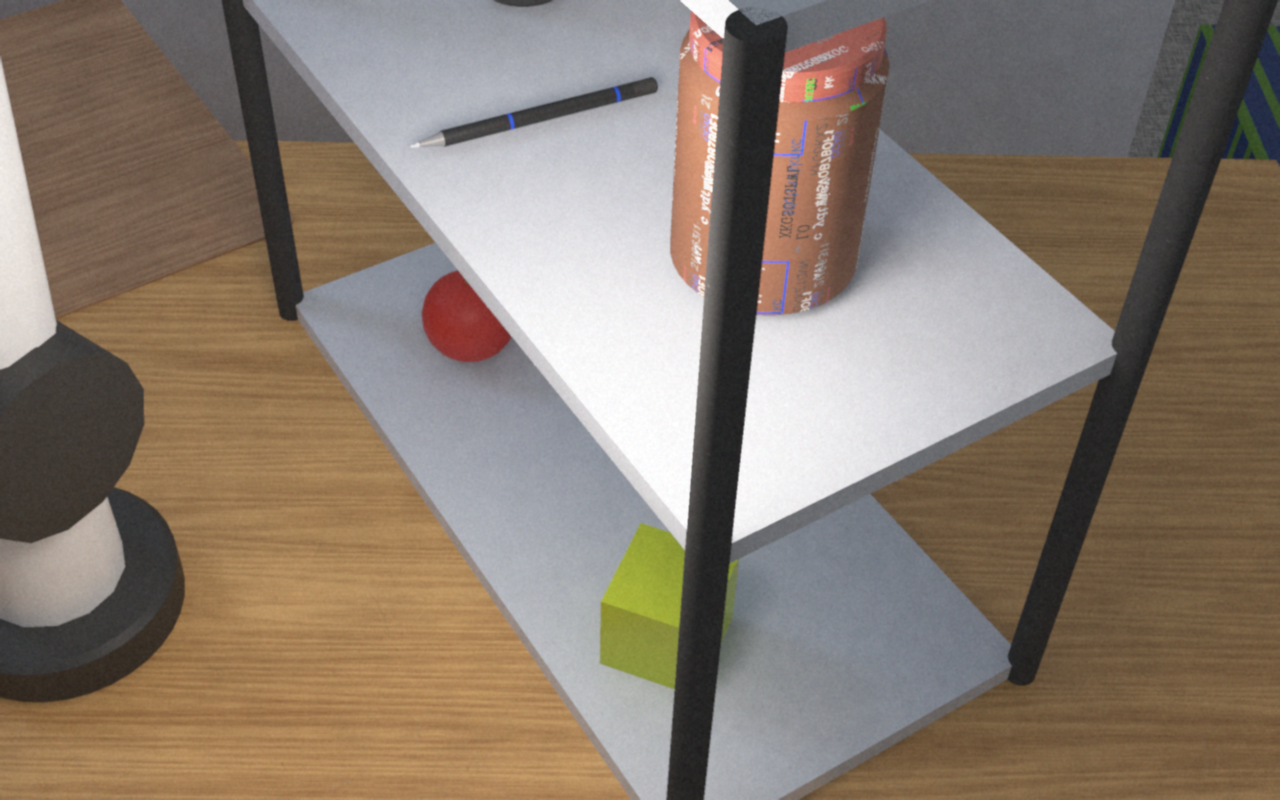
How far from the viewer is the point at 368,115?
0.85 meters

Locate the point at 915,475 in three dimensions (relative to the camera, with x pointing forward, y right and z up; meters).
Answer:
(1.044, 0.176, -0.048)

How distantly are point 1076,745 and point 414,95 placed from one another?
508 mm

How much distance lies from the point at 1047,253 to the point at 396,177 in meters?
0.56

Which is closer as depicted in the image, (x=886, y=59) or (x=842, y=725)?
(x=886, y=59)

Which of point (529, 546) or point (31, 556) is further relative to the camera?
point (529, 546)

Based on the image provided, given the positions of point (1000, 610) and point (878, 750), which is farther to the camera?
point (1000, 610)

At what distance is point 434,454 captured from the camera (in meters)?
1.03

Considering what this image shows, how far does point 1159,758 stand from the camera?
0.91m

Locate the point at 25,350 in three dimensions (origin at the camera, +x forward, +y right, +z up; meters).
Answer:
(0.780, -0.293, 0.024)

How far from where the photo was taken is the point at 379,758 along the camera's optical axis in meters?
0.89

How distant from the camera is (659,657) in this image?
0.90 m

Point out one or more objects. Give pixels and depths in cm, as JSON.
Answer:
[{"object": "pen", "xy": [540, 113], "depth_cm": 84.7}]

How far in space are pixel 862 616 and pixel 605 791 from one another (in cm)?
18.3

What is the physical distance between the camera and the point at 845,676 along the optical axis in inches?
36.27

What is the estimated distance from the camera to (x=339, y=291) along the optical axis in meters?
1.13

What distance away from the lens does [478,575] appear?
0.97 m

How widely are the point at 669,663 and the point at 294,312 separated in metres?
0.39
